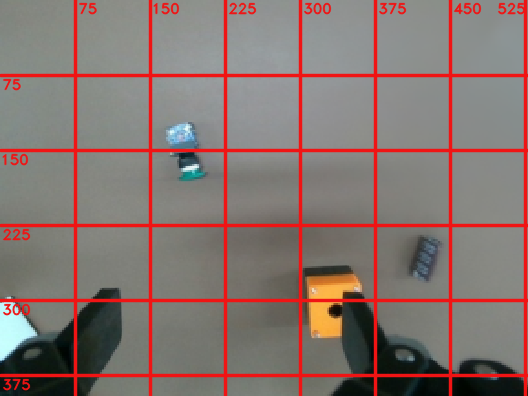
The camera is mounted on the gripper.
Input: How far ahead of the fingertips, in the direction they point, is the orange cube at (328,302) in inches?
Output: In the pointing direction, the distance still to close between the jaws and the orange cube at (328,302) is 13.4 inches.
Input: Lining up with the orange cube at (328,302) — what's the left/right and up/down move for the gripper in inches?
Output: Centering the claw on the orange cube at (328,302) means moving it 4.3 inches right and 6.8 inches down.
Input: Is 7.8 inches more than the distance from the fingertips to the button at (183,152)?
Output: No.
